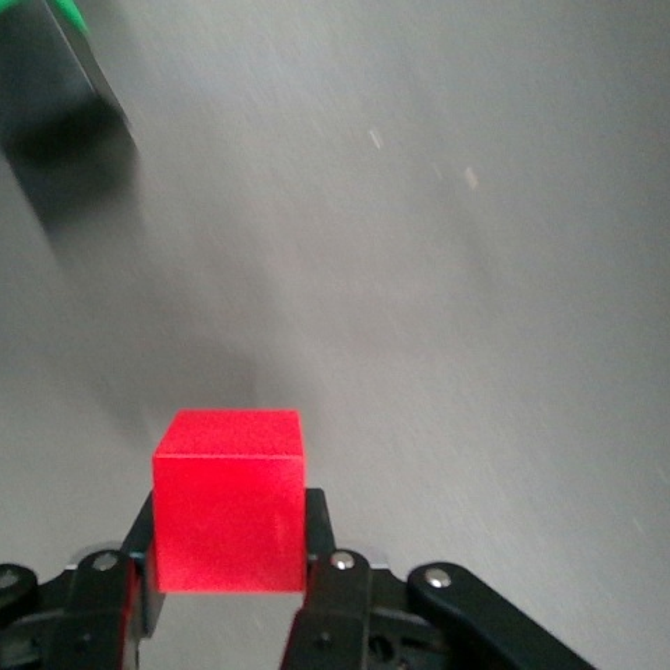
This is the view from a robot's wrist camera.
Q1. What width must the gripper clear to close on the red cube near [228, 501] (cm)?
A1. About 3.6 cm.

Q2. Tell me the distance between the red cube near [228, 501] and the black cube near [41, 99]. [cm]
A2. About 11.4 cm.

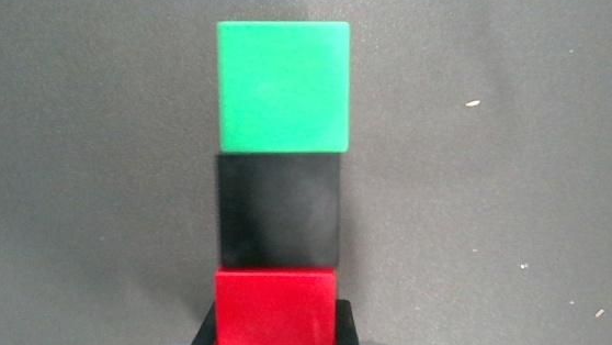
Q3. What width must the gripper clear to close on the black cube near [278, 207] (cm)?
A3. About 3.7 cm.

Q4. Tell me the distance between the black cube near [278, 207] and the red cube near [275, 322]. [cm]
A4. About 3.4 cm.

